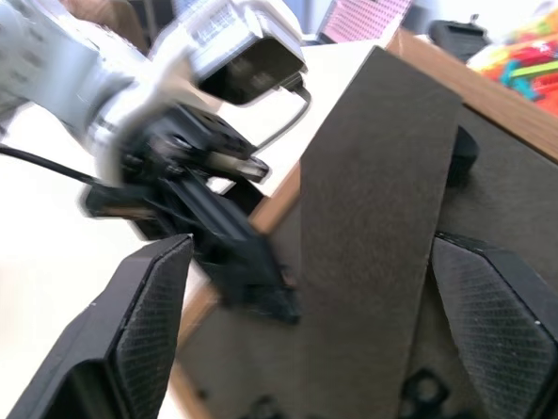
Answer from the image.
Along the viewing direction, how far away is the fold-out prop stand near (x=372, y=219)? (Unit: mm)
I'd say 111 millimeters.
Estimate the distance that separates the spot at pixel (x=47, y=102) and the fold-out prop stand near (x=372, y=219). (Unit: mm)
They're about 174 millimeters apart.
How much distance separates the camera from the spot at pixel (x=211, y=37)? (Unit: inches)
Close to 5.6 inches.
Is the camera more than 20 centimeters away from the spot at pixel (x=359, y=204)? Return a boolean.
false
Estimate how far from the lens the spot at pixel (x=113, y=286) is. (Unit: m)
Close to 0.071 meters.
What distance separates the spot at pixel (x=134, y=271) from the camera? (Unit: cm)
Around 7.5 centimeters.
